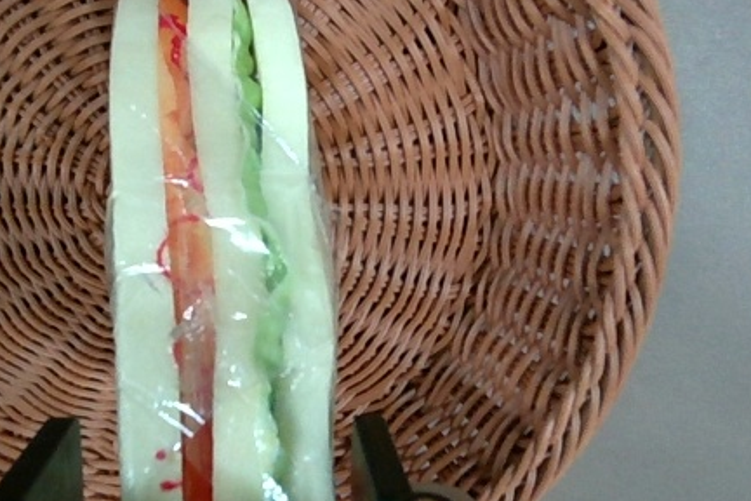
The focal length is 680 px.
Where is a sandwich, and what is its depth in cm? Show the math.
Position in the image: (218, 239)
Endpoints: (113, 295), (330, 284)
Span in pixels = sqrt((330 - 113)^2 + (295 - 284)^2) = 217 px
True span ≈ 4.7 cm
Depth = focal length * true span / span in pixels = 680 * 4.7 / 217 = 14.7 cm
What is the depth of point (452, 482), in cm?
21.8
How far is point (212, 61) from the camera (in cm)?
16.3
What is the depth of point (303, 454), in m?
0.138
